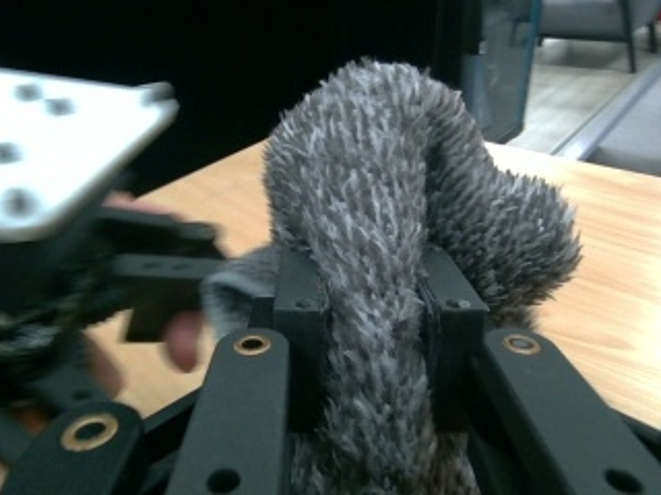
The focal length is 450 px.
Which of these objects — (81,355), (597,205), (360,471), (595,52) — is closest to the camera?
(360,471)

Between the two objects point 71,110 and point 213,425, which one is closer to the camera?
point 213,425

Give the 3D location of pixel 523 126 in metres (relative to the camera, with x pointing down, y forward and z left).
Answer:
(-0.519, 1.937, -0.830)

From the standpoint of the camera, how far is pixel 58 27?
894mm

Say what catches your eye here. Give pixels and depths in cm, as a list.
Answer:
- grey fuzzy cloth (403,207): 8.6 cm

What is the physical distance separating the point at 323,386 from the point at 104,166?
0.066 metres

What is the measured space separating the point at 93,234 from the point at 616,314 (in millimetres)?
313

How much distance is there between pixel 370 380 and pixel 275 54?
1.371 meters

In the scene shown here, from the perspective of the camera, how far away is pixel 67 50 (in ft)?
3.004

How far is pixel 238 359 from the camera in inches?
2.63

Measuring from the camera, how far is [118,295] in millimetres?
144

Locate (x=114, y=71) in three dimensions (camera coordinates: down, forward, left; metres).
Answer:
(-0.398, 0.995, 0.486)

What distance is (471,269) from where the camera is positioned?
103mm

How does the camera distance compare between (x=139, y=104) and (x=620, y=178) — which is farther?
(x=620, y=178)

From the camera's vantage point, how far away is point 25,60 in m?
0.872

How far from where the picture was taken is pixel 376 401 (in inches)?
2.94

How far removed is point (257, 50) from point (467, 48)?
2.040 ft

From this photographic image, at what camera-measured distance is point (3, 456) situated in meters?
0.102
